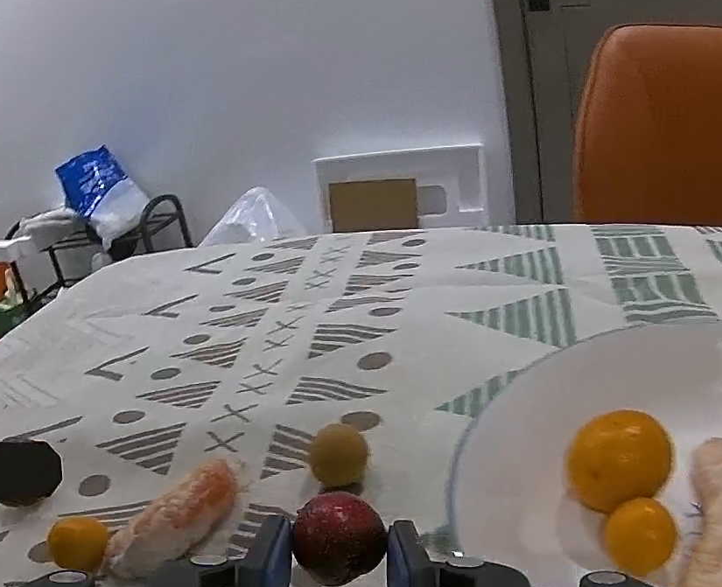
The camera sees point <664, 325> at a depth of 0.266 meters.
Depth-wise, of point <25, 211> and the dark red fruit at <339, 548>, the nearer is the dark red fruit at <339, 548>.
The camera is separated from point <398, 269> by 0.474 meters.
